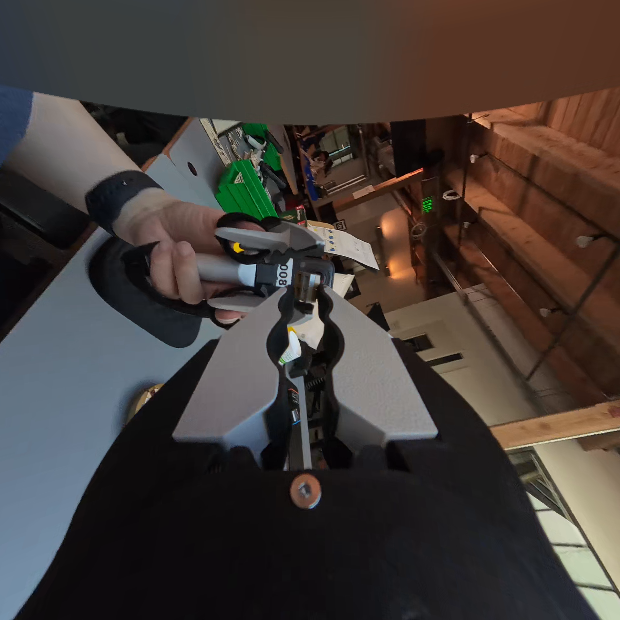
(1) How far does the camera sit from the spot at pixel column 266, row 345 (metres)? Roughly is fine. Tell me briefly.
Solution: The distance between the lens and the spot at pixel column 266, row 345 is 0.1 m.
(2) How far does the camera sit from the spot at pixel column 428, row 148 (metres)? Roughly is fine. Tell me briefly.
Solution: The distance between the lens and the spot at pixel column 428, row 148 is 4.9 m.
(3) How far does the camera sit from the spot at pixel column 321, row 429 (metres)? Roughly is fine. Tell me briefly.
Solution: The distance between the lens and the spot at pixel column 321, row 429 is 3.1 m.
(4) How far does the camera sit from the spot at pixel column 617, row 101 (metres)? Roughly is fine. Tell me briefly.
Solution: The distance between the lens and the spot at pixel column 617, row 101 is 2.2 m.
